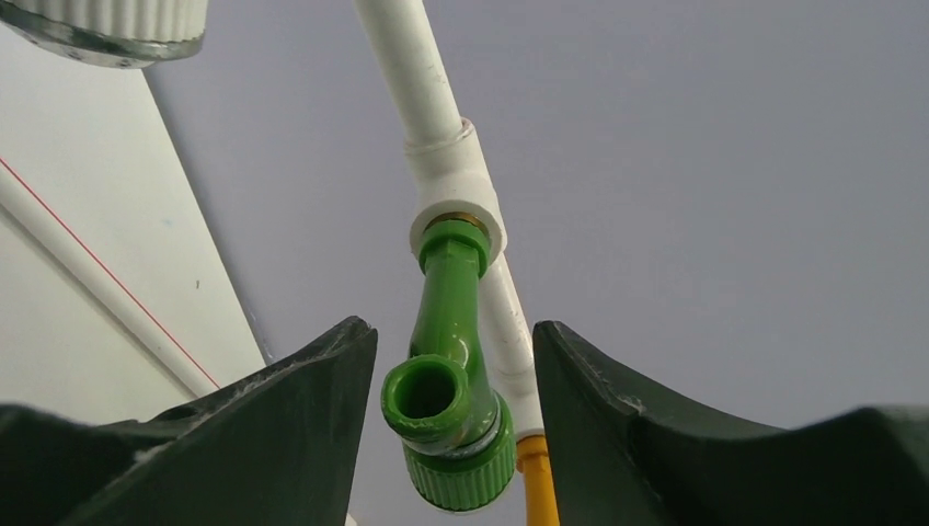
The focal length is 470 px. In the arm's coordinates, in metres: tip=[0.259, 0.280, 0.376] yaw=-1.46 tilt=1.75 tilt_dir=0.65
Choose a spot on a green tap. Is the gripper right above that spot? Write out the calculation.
Green tap: at (447, 287)
Spot straight below the gripper: (453, 318)
Offset right in the picture ≈ -0.008 m
Offset up in the picture ≈ 0.006 m
Picture right, in the arm's axes = (cos(yaw), sin(yaw)) = (cos(-1.46), sin(-1.46)) = (0.111, -0.994)
Picture up, in the arm's axes = (-sin(yaw), cos(yaw)) = (0.994, 0.111)
Move = offset right × picture right + offset up × picture up = -0.008 × (0.111, -0.994) + 0.006 × (0.994, 0.111) = (0.005, 0.009) m
New position = tip + move = (0.259, 0.280) + (0.005, 0.009) = (0.264, 0.289) m
Length of the move = √(0.005² + 0.009²) = 0.010 m
Lined up (within 0.02 m)? 0.010 < 0.02, so yes
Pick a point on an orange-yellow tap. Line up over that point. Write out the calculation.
Orange-yellow tap: at (535, 475)
Spot straight below the gripper: (453, 318)
Offset right in the picture ≈ 0.129 m
Offset up in the picture ≈ 0.068 m, ignoring height (the point only appears below the landing spot because of the viewpoint)
Picture right, in the arm's axes = (cos(yaw), sin(yaw)) = (cos(-1.46), sin(-1.46)) = (0.111, -0.994)
Picture up, in the arm's axes = (-sin(yaw), cos(yaw)) = (0.994, 0.111)
Move = offset right × picture right + offset up × picture up = 0.129 × (0.111, -0.994) + 0.068 × (0.994, 0.111) = (0.082, -0.121) m
New position = tip + move = (0.259, 0.280) + (0.082, -0.121) = (0.341, 0.159) m
Length of the move = √(0.082² + (-0.121)²) = 0.146 m
Lined up before moving (within 0.02 m)? 0.146 ≥ 0.02, so no
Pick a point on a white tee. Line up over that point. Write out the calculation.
White tee: at (455, 181)
Spot straight below the gripper: (453, 318)
Offset right in the picture ≈ -0.033 m
Offset up in the picture ≈ 0.058 m
Picture right, in the arm's axes = (cos(yaw), sin(yaw)) = (cos(-1.46), sin(-1.46)) = (0.111, -0.994)
Picture up, in the arm's axes = (-sin(yaw), cos(yaw)) = (0.994, 0.111)
Move = offset right × picture right + offset up × picture up = -0.033 × (0.111, -0.994) + 0.058 × (0.994, 0.111) = (0.054, 0.039) m
New position = tip + move = (0.259, 0.280) + (0.054, 0.039) = (0.313, 0.319) m
Length of the move = √(0.054² + 0.039²) = 0.067 m
Lined up before moving (within 0.02 m)? 0.067 ≥ 0.02, so no
